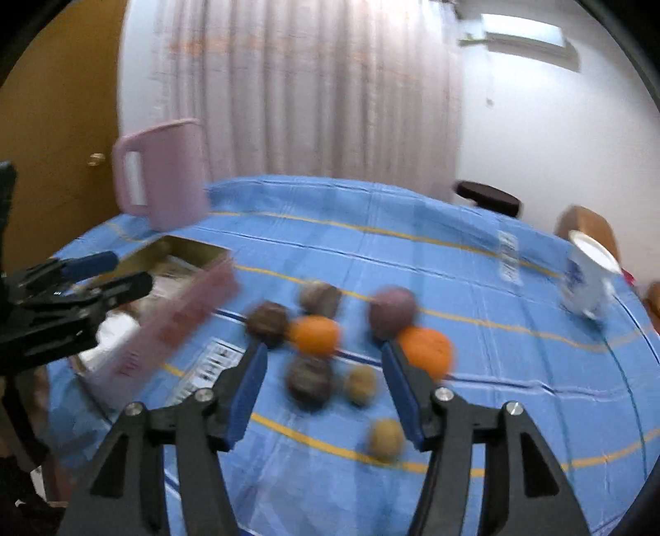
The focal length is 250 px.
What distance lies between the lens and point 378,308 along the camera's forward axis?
192 mm

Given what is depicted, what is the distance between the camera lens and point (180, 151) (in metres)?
0.365

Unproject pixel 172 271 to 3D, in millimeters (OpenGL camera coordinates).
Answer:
(-203, 14, -299)

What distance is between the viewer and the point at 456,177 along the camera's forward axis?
2152 mm

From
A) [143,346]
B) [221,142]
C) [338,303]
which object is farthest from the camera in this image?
[221,142]

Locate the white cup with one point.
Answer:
(588, 276)

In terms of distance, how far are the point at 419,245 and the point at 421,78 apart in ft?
6.307

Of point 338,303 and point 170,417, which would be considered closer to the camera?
point 170,417

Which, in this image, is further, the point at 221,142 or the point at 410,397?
the point at 221,142

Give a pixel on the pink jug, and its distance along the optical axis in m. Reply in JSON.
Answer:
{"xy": [165, 173], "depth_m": 0.372}

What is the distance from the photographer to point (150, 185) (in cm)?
37.4

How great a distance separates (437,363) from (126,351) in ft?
0.754

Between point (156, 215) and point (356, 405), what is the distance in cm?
47.8

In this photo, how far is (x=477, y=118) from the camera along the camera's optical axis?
1.690 metres

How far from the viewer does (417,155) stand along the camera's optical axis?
1.753 meters

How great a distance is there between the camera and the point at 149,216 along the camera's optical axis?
40.8cm

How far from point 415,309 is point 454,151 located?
2486 millimetres

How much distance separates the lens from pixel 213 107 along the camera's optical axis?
80.4 cm

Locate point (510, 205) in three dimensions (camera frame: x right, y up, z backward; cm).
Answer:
(144.9, 59.1, -147.7)

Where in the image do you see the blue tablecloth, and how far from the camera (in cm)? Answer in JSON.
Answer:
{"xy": [454, 289], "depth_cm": 27.3}
